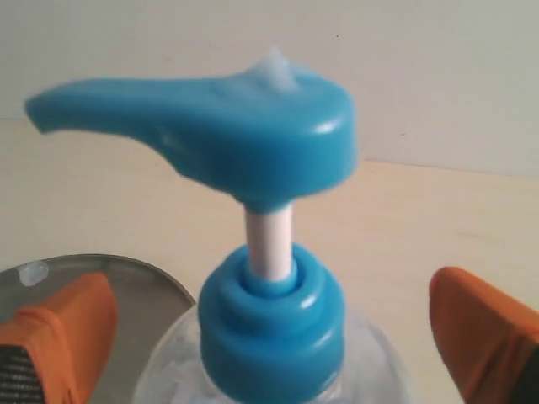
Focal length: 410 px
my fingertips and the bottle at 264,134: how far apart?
7 centimetres
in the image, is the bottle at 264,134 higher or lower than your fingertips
higher
